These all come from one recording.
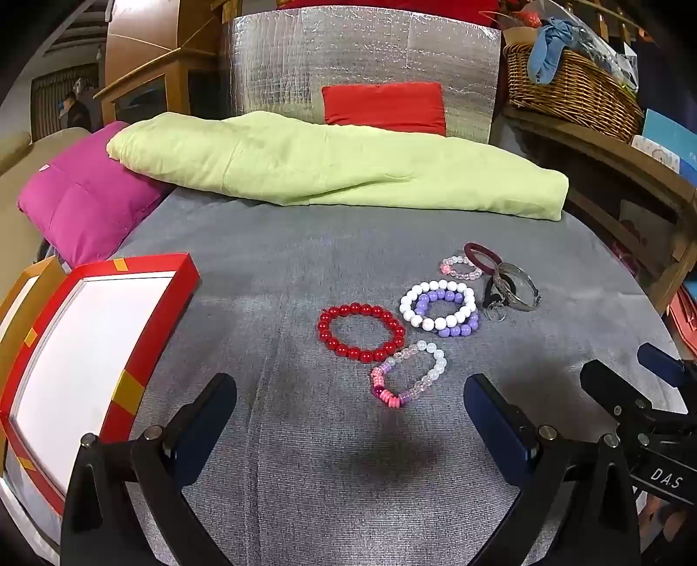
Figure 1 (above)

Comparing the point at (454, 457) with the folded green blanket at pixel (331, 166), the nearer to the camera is the point at (454, 457).
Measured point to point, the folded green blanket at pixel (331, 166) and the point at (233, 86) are 30.0 in apart.
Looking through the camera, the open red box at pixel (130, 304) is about 8.4 in away.
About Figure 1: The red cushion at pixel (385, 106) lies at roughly 27.4 in from the camera.
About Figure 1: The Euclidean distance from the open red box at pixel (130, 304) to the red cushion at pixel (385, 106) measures 34.1 in.
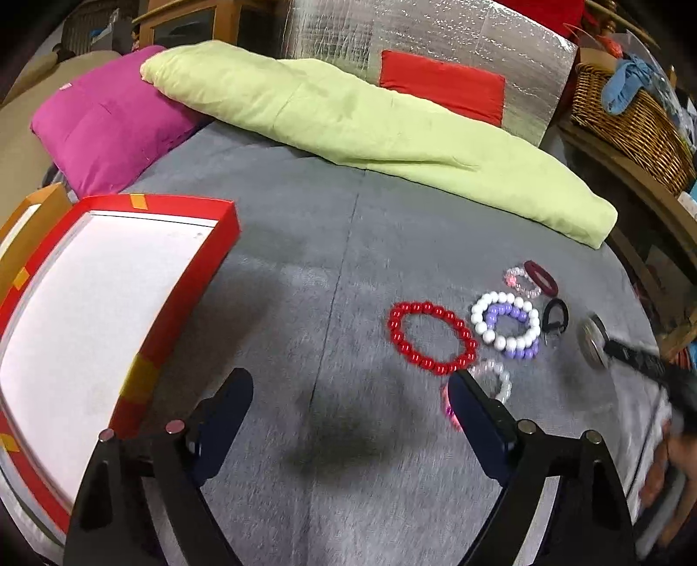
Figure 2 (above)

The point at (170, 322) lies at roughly 5.2 in from the camera.
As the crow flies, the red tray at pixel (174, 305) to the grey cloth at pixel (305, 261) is 4.3 in.
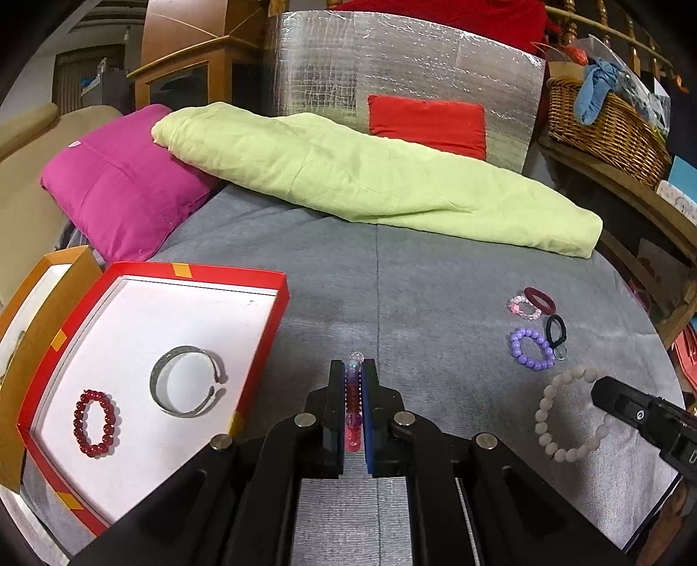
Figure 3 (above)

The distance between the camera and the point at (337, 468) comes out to 2.6 in.
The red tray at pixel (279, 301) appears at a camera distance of 8.5 in.
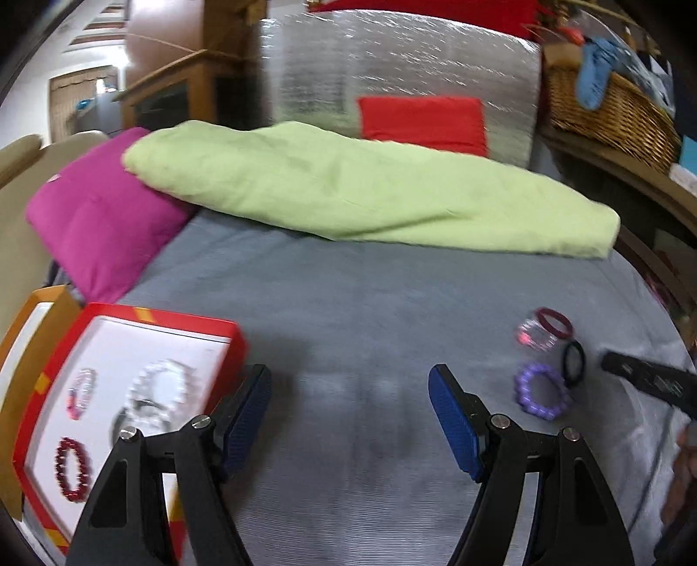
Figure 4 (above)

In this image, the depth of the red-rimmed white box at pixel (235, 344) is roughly 7.2 in.
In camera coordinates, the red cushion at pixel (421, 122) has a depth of 26.2 in.
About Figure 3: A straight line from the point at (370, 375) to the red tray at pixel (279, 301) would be 5.2 in long.
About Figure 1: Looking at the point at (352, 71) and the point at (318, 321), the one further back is the point at (352, 71).
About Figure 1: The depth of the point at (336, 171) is 14.7 in.
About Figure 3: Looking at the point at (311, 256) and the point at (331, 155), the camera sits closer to the point at (311, 256).
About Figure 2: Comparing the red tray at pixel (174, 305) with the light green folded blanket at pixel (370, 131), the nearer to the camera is the red tray.
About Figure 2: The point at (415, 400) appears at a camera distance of 5.9 in.
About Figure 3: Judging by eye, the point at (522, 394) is 7.5 in from the camera.
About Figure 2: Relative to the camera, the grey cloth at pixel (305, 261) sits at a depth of 8.3 in.
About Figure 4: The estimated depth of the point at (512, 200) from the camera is 13.8 in.
